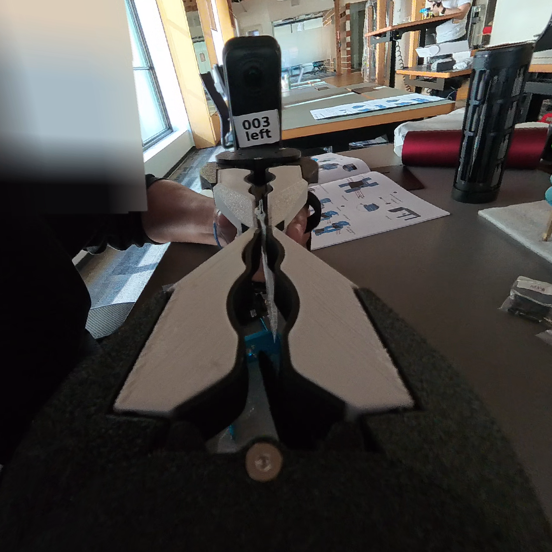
Depth estimate for the open booklet at (371, 208), please. Reply in plain English.
Answer: I'd say 46.8 cm.
What's the distance between the black cylinder at (488, 127) and the open booklet at (371, 208)? Reply in plain English.
Answer: Roughly 16.6 cm.
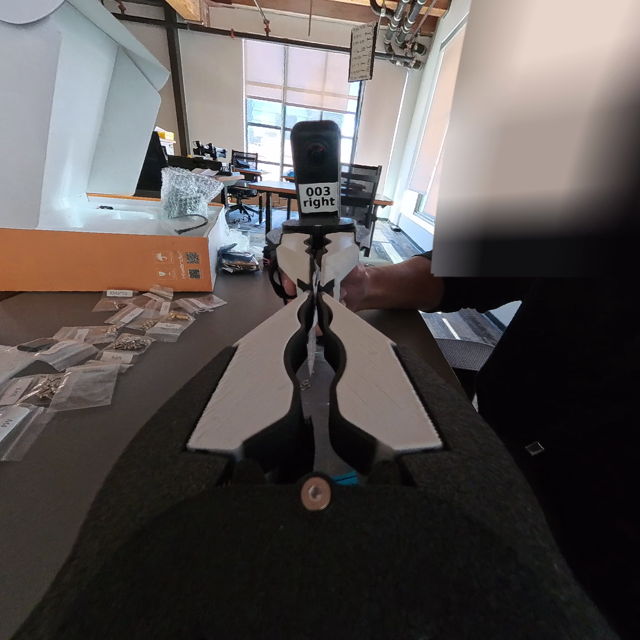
Depth estimate for pixel (574, 544), please. Reply in plain English.
Answer: I'd say 18.8 cm.
What's the distance between pixel (202, 408) and the dark table at (225, 311)? Reply in plain English.
Answer: Roughly 33.4 cm.
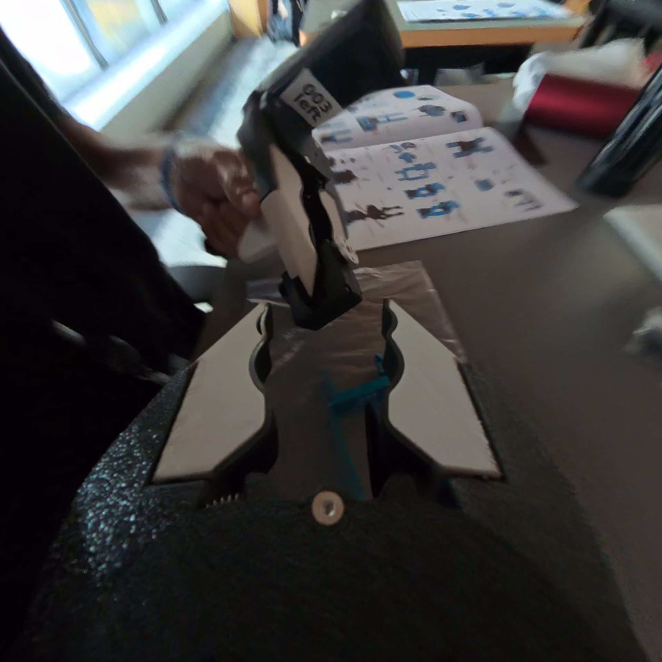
Depth estimate for the blue metal bracket at (358, 397), please. Reply in plain English.
Answer: I'd say 20.3 cm.
What's the distance between the blue metal bracket at (358, 397) and pixel (190, 212)? Reply in plain English.
Answer: Roughly 21.3 cm.
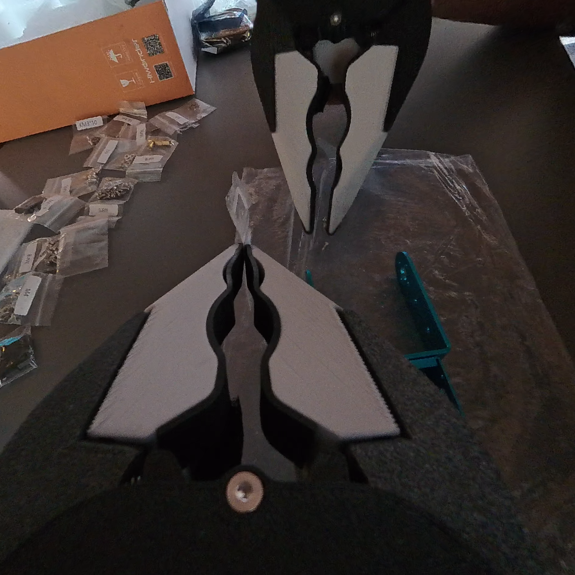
Depth estimate for pixel (33, 132), please. Reply in plain English.
Answer: I'd say 35.2 cm.
What's the distance between pixel (427, 122) and pixel (163, 520)? Reply in plain English.
Answer: Roughly 31.9 cm.
